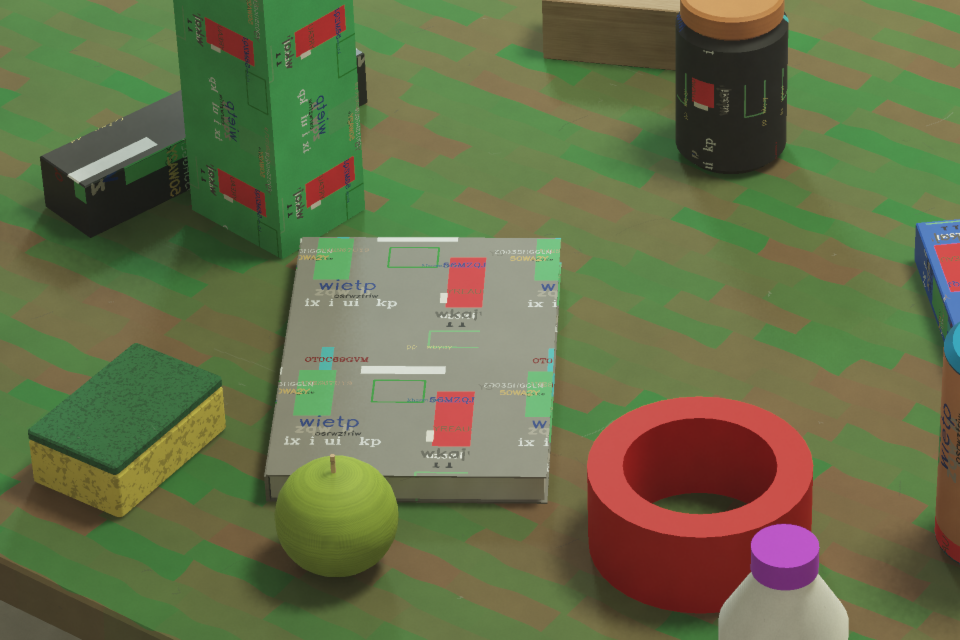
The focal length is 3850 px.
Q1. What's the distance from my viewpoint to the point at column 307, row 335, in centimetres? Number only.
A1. 204

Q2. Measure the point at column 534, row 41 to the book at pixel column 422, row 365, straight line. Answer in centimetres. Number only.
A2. 35

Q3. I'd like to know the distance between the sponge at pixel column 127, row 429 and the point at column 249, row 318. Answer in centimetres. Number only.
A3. 15

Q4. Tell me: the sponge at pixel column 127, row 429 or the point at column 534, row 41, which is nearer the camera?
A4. sponge at pixel column 127, row 429

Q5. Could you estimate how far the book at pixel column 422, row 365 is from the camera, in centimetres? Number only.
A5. 202

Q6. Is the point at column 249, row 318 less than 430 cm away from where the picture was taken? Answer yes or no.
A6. Yes

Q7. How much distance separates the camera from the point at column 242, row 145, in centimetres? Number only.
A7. 210

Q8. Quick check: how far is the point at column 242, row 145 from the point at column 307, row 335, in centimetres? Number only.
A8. 13

